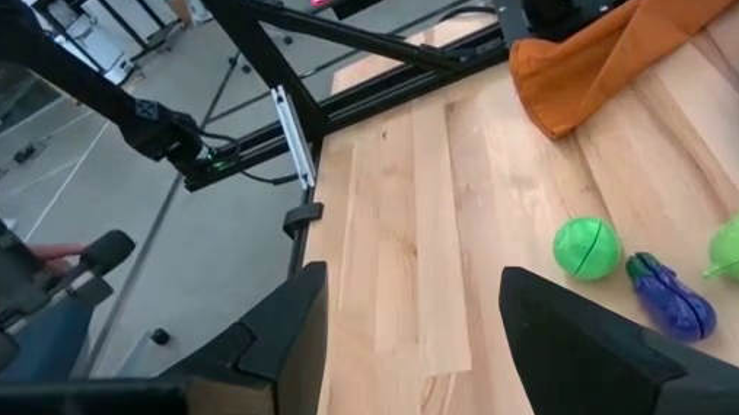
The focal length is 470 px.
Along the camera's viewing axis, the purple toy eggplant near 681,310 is 12.2 inches out.
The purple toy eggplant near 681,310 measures 1.2 inches across.
